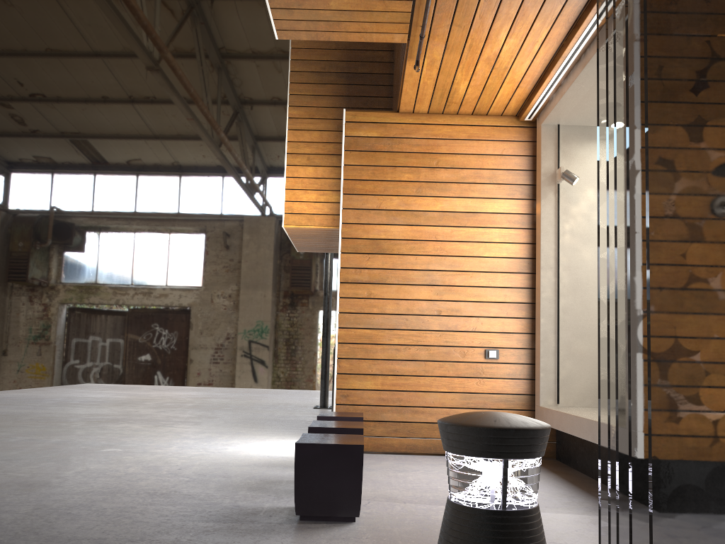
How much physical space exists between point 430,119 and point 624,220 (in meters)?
4.75

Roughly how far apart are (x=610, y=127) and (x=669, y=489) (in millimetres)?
698

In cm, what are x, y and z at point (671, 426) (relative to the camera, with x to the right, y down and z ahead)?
(51, 20, 103)

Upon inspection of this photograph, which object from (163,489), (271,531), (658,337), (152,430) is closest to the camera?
(658,337)

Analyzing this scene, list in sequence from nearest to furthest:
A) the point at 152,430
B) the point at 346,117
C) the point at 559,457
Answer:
the point at 559,457 < the point at 346,117 < the point at 152,430

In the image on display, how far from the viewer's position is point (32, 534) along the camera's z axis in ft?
9.10

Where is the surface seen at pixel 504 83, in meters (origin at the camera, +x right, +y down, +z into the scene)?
(1.14, -1.77, 5.05)

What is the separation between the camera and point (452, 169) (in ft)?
18.6

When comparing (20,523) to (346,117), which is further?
(346,117)

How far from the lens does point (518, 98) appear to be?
534 centimetres

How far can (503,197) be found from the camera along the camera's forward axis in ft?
18.5

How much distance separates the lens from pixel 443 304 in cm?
556

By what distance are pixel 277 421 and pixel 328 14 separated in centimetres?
517

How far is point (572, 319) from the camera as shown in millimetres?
5362

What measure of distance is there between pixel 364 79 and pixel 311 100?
24.9 inches

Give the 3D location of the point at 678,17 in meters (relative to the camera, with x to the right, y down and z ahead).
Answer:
(0.55, -0.50, 1.10)

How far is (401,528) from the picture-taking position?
3064 millimetres

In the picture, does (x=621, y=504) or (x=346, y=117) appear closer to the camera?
(x=621, y=504)

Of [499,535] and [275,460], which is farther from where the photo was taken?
[275,460]

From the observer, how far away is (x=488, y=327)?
5534 millimetres

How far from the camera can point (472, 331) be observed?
555cm

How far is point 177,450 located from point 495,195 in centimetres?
356

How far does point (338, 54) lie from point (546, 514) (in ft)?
17.9
